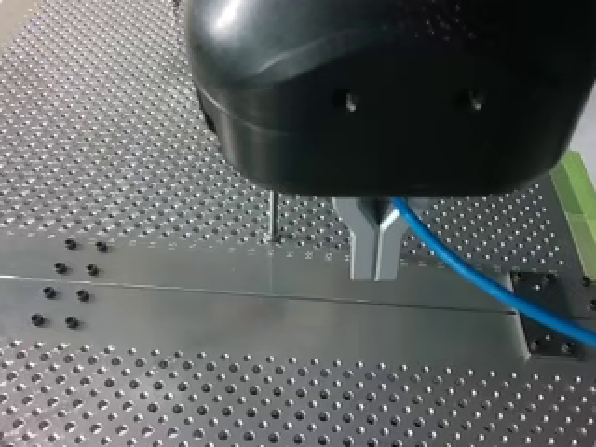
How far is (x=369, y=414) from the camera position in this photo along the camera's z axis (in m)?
0.468

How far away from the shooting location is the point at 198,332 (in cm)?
51.8

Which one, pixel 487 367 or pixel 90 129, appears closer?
pixel 487 367

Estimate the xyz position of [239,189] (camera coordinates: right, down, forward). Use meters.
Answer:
(-0.066, -0.039, 0.649)

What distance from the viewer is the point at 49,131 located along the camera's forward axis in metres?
0.701

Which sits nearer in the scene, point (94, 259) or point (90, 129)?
point (94, 259)

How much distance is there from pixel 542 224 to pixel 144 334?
0.443 metres

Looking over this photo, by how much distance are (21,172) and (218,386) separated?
0.351m

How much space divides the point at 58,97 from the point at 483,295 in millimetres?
574

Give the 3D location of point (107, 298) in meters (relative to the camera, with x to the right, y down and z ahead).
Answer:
(-0.177, 0.071, 0.538)

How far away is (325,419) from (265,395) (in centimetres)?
5.4

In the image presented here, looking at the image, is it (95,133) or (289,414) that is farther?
(95,133)

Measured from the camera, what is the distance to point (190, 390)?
1.568ft

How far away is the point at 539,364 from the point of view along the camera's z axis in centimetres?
50.7

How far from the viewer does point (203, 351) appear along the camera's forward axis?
50.5 cm

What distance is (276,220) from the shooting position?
585mm

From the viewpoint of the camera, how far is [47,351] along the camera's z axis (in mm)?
499
